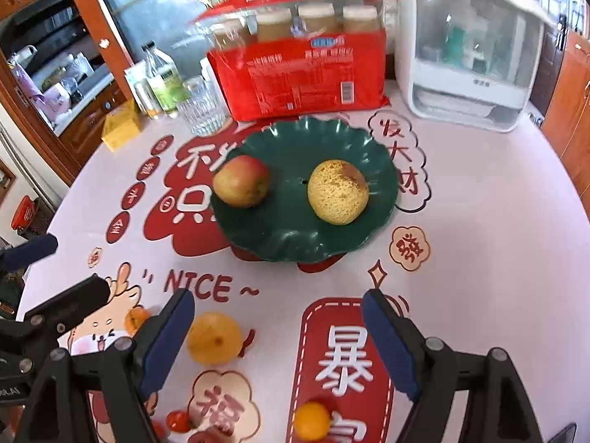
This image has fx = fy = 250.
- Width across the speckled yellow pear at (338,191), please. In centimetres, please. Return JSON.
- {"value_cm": 6.9}
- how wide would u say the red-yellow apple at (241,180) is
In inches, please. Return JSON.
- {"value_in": 2.5}
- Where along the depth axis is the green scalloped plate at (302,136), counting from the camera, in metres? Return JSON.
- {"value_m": 0.369}
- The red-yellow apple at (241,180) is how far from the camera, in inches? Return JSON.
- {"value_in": 11.1}
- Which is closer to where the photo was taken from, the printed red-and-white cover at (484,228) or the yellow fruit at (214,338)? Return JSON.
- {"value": "yellow fruit"}
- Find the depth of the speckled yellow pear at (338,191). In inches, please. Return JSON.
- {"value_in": 9.6}
